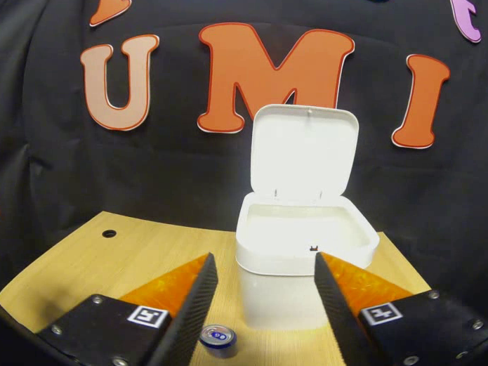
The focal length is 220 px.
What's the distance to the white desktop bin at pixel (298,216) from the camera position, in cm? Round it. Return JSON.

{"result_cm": 43}

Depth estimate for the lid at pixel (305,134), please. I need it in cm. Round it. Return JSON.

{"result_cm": 39}

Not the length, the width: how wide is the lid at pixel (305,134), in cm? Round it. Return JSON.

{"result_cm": 19}

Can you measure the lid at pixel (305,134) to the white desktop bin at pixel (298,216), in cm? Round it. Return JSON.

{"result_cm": 18}

